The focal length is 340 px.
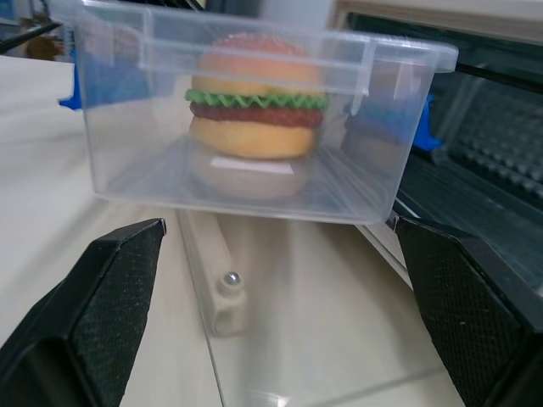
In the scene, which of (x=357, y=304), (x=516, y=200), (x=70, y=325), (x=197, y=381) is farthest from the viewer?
(x=516, y=200)

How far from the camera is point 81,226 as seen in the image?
0.248 meters

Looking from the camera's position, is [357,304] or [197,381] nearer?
[197,381]

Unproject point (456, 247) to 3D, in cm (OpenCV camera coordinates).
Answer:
(4.1, 1.0, 7.1)

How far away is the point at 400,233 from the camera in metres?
0.099

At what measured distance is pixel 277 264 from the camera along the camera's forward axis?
24.3 cm

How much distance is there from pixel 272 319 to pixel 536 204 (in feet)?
0.966

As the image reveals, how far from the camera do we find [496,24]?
18.0cm

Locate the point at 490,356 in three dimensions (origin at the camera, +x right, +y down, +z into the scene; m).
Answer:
(0.042, 0.029, 0.061)

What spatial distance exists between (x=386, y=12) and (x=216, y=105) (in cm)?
17.0

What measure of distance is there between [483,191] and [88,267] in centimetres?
40.4

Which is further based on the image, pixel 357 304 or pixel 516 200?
pixel 516 200

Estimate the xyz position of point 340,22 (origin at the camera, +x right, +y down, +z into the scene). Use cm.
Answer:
(6.7, -16.2, 29.9)

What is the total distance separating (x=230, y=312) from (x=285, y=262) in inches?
2.56

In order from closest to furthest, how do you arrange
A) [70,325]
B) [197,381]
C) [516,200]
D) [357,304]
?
[70,325]
[197,381]
[357,304]
[516,200]

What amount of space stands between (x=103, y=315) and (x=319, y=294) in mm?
179

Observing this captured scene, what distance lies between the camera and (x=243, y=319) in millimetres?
196

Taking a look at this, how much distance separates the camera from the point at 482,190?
14.35 inches

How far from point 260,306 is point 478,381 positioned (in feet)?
0.498

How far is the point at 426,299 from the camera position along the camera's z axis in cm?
8.3

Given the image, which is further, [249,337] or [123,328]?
[249,337]

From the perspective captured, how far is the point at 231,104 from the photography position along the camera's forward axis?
164 millimetres

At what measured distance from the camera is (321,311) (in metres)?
0.212
